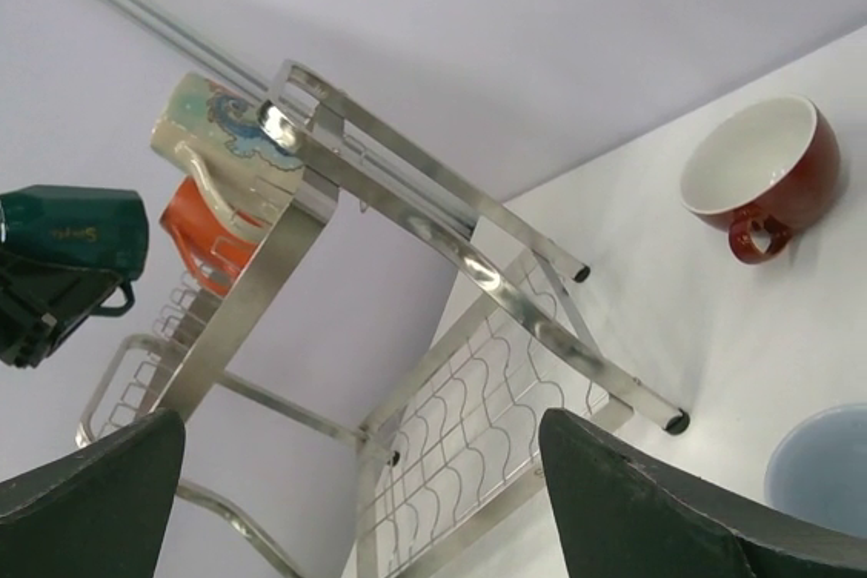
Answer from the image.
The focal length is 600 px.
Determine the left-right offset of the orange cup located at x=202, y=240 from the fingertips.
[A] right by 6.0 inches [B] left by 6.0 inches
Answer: B
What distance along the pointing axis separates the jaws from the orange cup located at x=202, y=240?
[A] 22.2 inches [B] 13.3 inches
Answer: B
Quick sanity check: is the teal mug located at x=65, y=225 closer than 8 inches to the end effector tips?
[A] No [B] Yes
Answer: A
